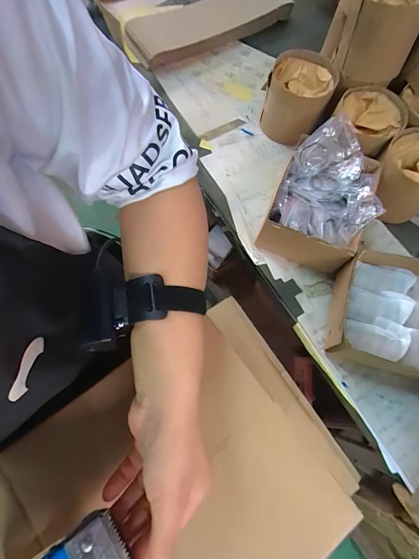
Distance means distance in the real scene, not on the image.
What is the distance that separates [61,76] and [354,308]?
0.465 m

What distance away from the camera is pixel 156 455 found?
221mm

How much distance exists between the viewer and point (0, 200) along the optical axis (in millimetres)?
162

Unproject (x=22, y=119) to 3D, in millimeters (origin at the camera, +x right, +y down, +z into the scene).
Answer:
(-104, -89, 168)

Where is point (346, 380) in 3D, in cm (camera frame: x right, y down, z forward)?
(21.0, 15.4, 48.1)

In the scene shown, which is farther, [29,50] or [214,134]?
[214,134]

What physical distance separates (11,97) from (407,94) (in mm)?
664

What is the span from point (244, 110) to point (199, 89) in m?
0.108

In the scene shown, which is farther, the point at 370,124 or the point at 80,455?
the point at 370,124

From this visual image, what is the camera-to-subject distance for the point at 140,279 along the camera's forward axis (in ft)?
0.826

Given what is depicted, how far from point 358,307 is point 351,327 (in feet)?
0.110

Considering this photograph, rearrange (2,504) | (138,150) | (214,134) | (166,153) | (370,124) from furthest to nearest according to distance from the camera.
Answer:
1. (214,134)
2. (370,124)
3. (2,504)
4. (166,153)
5. (138,150)

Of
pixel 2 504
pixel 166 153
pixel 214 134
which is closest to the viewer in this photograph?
pixel 166 153

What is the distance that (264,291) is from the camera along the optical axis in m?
0.919

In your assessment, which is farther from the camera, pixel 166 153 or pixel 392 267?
pixel 392 267

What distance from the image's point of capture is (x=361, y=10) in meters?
0.467

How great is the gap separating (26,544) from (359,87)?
784mm

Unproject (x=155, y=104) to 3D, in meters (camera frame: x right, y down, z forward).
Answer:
(-0.044, -0.143, 0.246)

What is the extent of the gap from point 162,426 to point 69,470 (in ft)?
0.568

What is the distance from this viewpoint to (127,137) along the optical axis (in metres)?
0.215

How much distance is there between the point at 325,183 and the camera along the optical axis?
1.710 ft

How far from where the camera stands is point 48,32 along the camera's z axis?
150mm

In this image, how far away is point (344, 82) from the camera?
0.535 m
